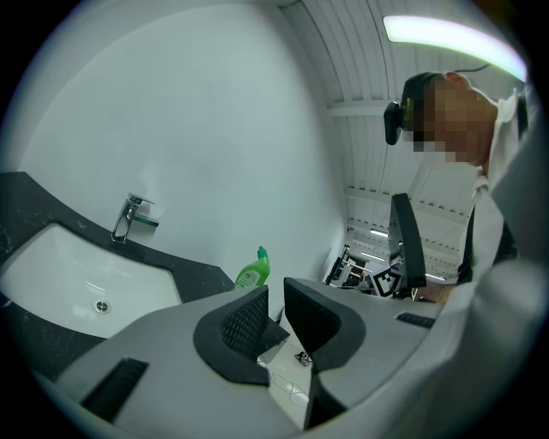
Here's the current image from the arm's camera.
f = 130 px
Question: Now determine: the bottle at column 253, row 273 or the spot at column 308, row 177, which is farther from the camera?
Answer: The spot at column 308, row 177 is further away.

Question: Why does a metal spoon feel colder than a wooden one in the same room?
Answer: Metal conducts heat away from your hand faster than wood does.

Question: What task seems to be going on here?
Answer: Someone seems to be using a gripper for a cleaning job in a washroom.

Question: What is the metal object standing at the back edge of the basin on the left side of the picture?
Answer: A faucet

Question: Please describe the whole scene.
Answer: A wide-angle view past grey and black gripper jaws shows a white sink set in a dark countertop, with a green bottle near the middle. On the right, a person with a blurred face wears dark headgear and a light top. The wall is plain white, and a bright light hangs under a ribbed ceiling.

